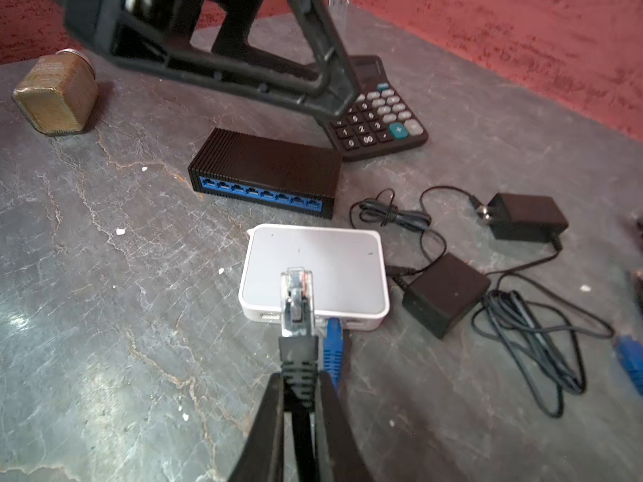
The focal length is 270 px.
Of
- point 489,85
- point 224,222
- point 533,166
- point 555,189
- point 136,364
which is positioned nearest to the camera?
point 136,364

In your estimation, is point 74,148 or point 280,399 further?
point 74,148

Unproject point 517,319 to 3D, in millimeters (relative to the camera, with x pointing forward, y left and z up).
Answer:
(213, -141, -53)

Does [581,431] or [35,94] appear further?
[35,94]

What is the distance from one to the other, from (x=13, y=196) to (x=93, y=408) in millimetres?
224

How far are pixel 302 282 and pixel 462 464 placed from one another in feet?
0.504

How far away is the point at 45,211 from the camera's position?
8.95 inches

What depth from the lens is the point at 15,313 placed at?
17.7cm

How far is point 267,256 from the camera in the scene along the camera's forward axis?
0.667 feet

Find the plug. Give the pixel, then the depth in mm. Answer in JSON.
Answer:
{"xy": [296, 292], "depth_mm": 101}

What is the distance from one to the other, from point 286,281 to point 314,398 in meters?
0.037

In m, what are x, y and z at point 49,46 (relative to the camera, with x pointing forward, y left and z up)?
(0.419, 0.477, 0.320)

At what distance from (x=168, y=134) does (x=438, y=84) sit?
15.94 inches

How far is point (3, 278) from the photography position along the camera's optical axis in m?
0.190

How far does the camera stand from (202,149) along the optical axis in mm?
256

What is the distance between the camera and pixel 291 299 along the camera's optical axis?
100mm

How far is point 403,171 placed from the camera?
1.023 feet

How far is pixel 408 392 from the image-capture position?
18.6 centimetres
